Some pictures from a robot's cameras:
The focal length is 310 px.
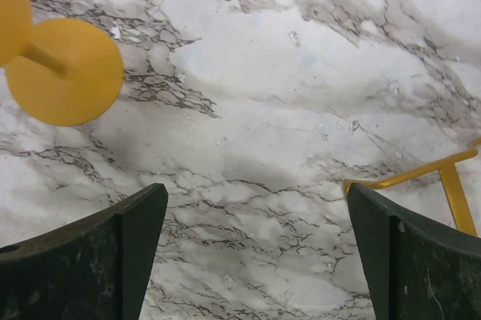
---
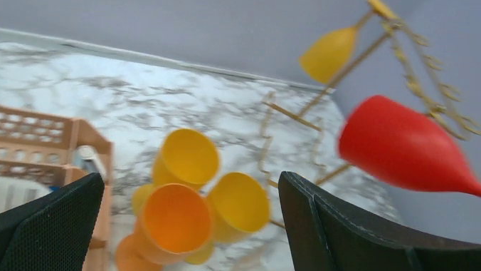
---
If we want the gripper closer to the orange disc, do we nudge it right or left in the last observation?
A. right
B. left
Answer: B.
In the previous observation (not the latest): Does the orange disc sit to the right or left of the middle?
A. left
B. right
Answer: A.
